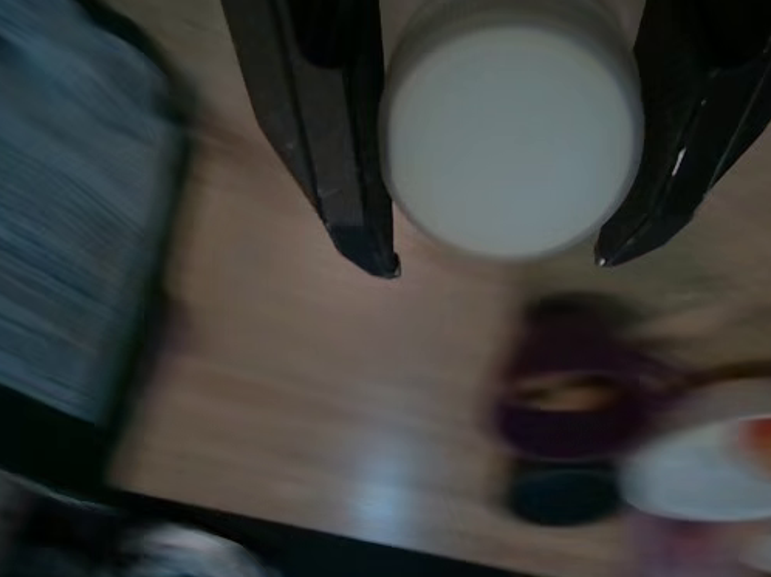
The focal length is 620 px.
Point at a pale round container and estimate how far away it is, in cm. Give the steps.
Pixel: (511, 122)
Opposite edges: (381, 113), (641, 113)
Size in pixels = 641 - 381 = 260 px
True size ≈ 3.1 cm
Distance from the camera = focal length · true size / size in pixels = 620 · 3.1 / 260 = 7.4 cm
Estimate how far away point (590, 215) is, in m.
0.08
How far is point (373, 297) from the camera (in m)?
0.36
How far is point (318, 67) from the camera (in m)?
0.06
